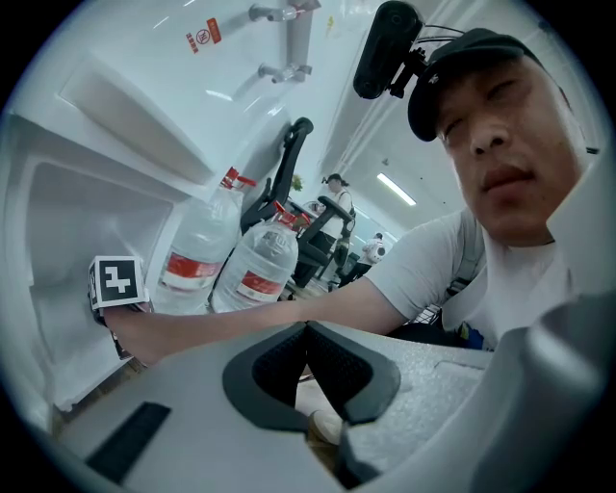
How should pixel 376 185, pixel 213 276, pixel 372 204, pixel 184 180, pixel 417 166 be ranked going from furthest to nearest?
pixel 372 204 → pixel 376 185 → pixel 417 166 → pixel 213 276 → pixel 184 180

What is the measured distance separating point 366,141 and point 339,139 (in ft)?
2.328

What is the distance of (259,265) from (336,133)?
11.597ft

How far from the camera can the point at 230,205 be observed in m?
0.374

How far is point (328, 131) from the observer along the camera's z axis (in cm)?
201.6

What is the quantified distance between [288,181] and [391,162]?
3.441 m

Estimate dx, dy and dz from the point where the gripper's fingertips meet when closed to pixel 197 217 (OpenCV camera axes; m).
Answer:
(-0.272, -0.123, 0.186)

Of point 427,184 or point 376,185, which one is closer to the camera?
point 427,184

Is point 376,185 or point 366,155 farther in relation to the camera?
point 376,185

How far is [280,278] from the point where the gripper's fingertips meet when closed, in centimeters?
47.1

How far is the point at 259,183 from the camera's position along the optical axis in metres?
1.032

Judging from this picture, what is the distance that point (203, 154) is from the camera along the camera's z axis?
131mm

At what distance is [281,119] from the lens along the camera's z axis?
2.445 ft

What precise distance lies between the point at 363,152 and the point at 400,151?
89.3 cm

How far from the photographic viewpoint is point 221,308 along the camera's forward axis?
0.504m

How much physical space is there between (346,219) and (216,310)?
0.811m

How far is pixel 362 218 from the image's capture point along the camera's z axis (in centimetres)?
460.1

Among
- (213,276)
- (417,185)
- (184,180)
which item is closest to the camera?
(184,180)

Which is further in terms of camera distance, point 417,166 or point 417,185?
point 417,185

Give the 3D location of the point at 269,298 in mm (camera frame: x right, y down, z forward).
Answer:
(-154, 204, 545)

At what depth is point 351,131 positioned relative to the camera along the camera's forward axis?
2.529 meters

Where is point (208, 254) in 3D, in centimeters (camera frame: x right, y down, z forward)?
(-27.3, 2.3, 35.3)

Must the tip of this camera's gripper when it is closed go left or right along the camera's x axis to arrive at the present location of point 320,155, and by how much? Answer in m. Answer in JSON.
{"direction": "right", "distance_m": 0.262}

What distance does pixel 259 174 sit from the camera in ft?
3.141

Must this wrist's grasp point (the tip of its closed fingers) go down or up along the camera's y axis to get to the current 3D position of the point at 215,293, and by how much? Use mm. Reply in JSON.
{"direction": "down", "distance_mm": 141}

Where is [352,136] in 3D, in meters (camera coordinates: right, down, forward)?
(0.918, -2.268, 2.506)

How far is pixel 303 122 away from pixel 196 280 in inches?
41.27
